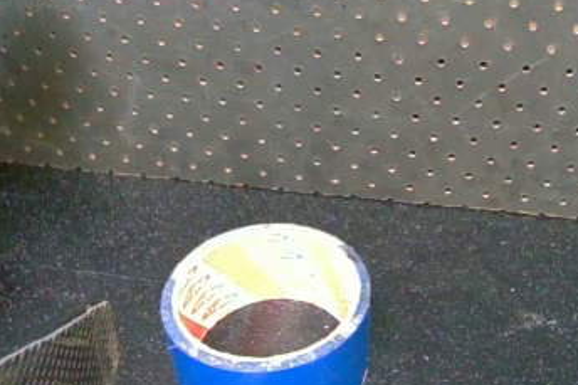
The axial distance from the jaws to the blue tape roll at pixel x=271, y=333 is 4.8 in.
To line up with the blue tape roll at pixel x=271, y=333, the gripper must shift left.
